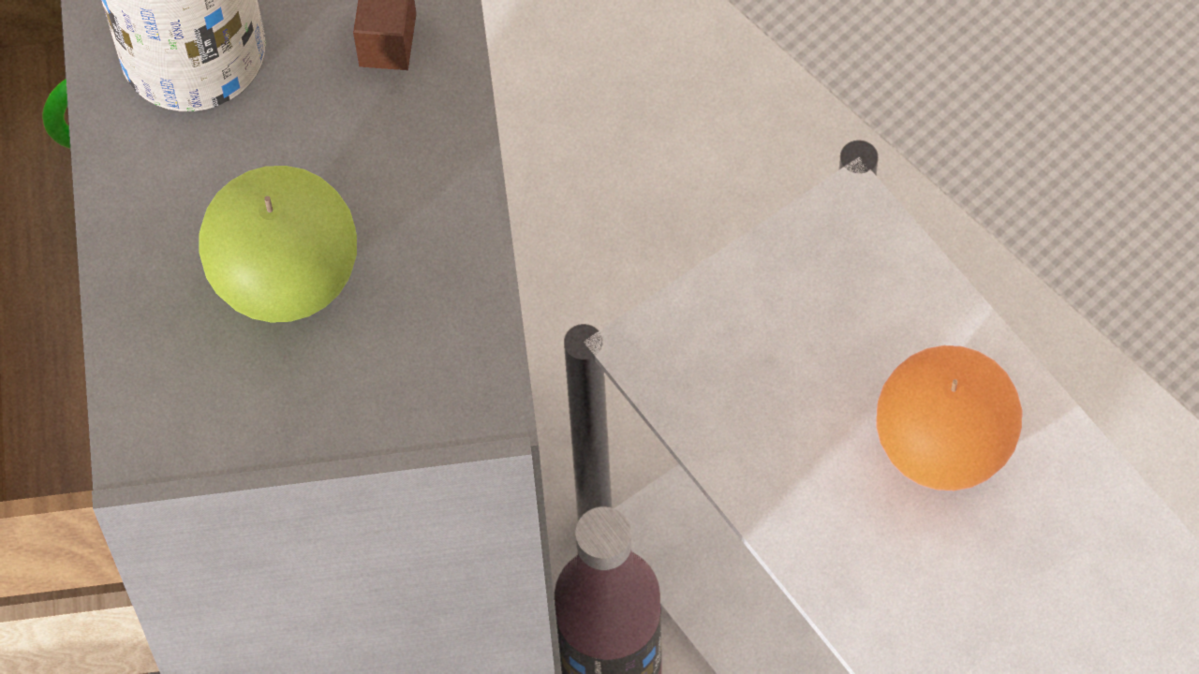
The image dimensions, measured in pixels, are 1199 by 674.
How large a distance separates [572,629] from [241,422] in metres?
0.484

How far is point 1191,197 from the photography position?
288.1 cm

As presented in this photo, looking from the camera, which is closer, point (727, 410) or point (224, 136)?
point (224, 136)

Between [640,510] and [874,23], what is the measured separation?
991mm

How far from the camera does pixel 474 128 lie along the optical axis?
151.3cm

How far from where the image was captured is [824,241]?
6.120 ft

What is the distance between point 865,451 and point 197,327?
46.7 cm

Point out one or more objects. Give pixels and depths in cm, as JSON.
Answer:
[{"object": "block", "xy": [384, 33], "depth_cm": 149.9}]

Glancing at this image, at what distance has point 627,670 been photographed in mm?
1940

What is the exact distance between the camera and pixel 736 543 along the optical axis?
2.063 metres

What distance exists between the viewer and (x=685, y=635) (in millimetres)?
2040

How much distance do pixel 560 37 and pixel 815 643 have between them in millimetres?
456

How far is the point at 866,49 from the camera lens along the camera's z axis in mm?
2952

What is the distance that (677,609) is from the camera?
2045 millimetres

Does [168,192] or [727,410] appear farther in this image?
[727,410]

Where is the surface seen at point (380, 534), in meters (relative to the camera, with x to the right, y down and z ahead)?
(-0.097, 0.087, 1.500)

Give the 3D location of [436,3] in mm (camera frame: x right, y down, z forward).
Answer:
(-74, -152, 1542)

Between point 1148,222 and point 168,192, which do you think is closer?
point 168,192
